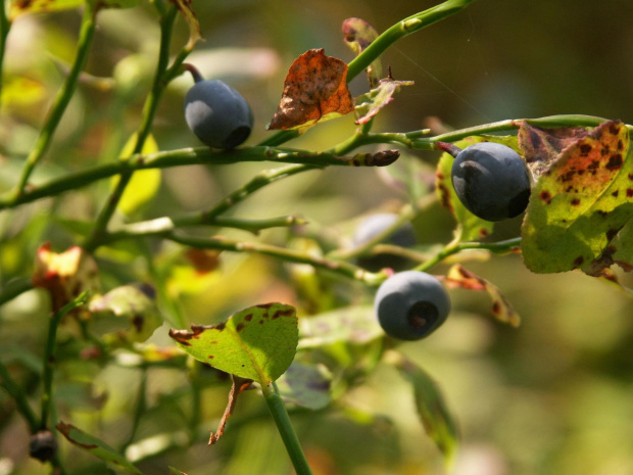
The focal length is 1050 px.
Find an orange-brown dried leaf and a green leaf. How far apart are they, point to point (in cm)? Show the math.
Orange-brown dried leaf: at (312, 92), depth: about 10.4 cm
Green leaf: at (246, 342), depth: about 10.3 cm
Offset in the image plane: about 2.6 cm
Depth offset = 10.4 - 10.3 = 0.1 cm
Total distance = sqrt(offset in the image plane^2 + depth offset^2) = sqrt(2.6^2 + 0.1^2) = 2.6 cm
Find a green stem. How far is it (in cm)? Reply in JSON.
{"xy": [141, 132], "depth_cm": 12.3}
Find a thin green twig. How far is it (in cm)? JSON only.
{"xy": [281, 255], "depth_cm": 13.4}
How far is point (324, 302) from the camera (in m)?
0.172
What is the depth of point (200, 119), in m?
0.113
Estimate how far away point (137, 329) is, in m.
0.130
